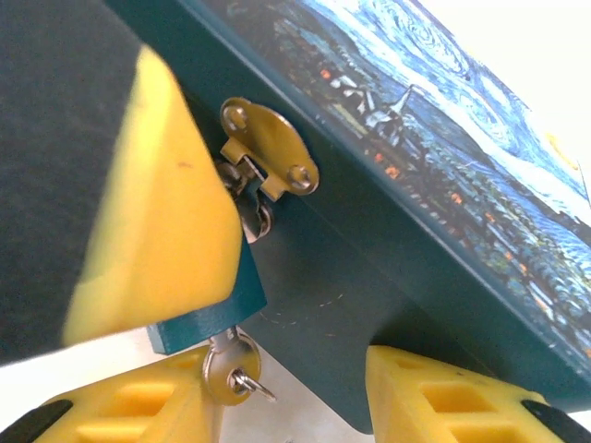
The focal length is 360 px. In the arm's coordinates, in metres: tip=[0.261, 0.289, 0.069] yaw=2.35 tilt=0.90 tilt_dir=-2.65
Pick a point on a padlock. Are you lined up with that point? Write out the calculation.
Padlock: at (211, 318)
Where the gripper would land if lowered straight down: (246, 368)
Offset right in the image ≈ -0.025 m
Offset up in the image ≈ 0.007 m
Image right, in the arm's axes = (cos(yaw), sin(yaw)) = (cos(2.35), sin(2.35)) = (-0.703, 0.711)
Image up, in the arm's axes = (-sin(yaw), cos(yaw)) = (-0.711, -0.703)
Move = offset right · image right + offset up · image up = -0.025 · (-0.703, 0.711) + 0.007 · (-0.711, -0.703) = (0.013, -0.023) m
New position = tip + move = (0.261, 0.289) + (0.013, -0.023) = (0.274, 0.266) m
Length of the move = √(0.013² + (-0.023)²) = 0.026 m
Lined up (within 0.02 m)? 0.026 ≥ 0.02, so no
